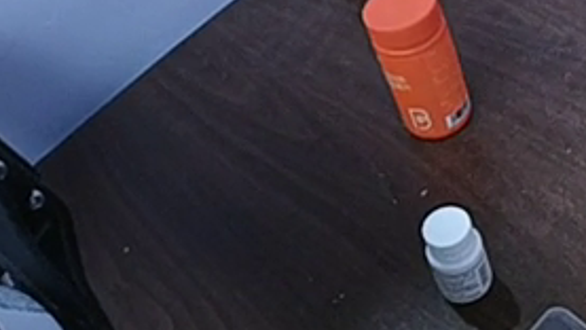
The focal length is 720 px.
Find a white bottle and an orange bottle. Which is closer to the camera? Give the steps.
White bottle: pixel (458, 254), depth ≈ 38.7 cm
Orange bottle: pixel (405, 17), depth ≈ 44.2 cm
Compare the depths: 38.7 < 44.2
Closer to the camera: white bottle
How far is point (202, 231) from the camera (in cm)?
56.3
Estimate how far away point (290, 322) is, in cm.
47.2
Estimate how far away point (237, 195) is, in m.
0.568
